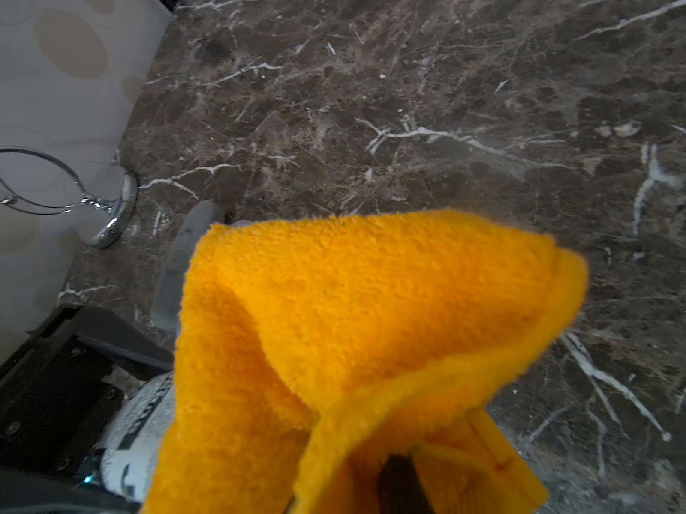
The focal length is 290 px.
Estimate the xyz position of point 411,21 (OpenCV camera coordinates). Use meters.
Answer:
(0.084, -0.267, 0.344)

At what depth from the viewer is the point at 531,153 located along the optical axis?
0.247 m

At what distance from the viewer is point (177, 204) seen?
470mm

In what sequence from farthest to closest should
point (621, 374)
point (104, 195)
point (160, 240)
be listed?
1. point (104, 195)
2. point (160, 240)
3. point (621, 374)

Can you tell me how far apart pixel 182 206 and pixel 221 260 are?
43.4cm

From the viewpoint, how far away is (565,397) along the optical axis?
0.654 feet

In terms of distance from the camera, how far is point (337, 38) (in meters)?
0.396

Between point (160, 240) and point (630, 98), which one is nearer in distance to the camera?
point (630, 98)

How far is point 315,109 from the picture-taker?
382 mm

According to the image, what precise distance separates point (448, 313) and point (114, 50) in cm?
85.0

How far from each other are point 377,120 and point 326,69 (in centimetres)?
12.3

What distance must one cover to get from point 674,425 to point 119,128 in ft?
2.993

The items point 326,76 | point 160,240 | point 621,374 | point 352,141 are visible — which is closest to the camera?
point 621,374

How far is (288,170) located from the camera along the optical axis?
377 millimetres

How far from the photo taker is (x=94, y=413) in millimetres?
203

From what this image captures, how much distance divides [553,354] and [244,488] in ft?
0.732

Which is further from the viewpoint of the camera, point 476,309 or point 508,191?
point 508,191

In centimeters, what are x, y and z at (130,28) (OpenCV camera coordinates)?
(-45.1, -45.5, 63.5)

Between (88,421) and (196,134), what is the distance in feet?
1.389

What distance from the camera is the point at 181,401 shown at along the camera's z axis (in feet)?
0.304

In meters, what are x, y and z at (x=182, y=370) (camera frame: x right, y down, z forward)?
(-0.050, 0.033, 0.092)

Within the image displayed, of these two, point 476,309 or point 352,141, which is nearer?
point 476,309

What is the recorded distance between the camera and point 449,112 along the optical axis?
293 millimetres
